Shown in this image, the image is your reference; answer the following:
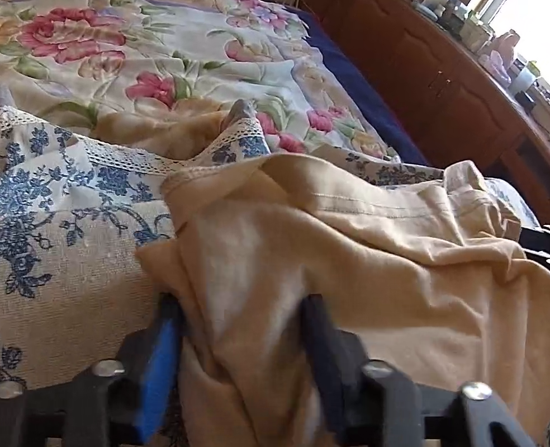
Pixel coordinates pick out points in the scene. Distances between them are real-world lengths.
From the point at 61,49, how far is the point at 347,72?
810mm

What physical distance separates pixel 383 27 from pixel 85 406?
68.59 inches

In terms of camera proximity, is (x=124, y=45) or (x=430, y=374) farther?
(x=124, y=45)

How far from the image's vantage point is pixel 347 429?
65 millimetres

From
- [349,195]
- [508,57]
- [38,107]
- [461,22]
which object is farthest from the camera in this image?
[461,22]

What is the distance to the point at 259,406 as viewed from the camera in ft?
0.31

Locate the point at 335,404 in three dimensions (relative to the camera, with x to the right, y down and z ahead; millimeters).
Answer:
(15, 43, 74)

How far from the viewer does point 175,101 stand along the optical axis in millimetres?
580

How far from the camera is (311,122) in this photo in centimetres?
73.1

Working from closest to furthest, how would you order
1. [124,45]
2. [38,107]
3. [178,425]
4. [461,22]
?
[178,425] < [38,107] < [124,45] < [461,22]

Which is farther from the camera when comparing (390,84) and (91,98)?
(390,84)

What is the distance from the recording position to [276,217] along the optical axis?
0.386 feet

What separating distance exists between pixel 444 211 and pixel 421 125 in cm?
138.0

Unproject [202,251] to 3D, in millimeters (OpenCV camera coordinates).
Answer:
(-23, 9, 106)

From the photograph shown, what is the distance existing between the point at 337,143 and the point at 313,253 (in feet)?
2.13

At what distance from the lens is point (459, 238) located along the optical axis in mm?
156

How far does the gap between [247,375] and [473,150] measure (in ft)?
4.56

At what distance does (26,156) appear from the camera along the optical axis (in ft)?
1.00

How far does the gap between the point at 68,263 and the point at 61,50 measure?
2.196ft

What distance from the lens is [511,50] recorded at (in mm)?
1136

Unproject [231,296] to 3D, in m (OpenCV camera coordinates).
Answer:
(-0.013, 0.023, 0.105)

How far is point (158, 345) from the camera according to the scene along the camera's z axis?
8.5 centimetres

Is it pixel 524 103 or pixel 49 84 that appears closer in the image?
pixel 49 84
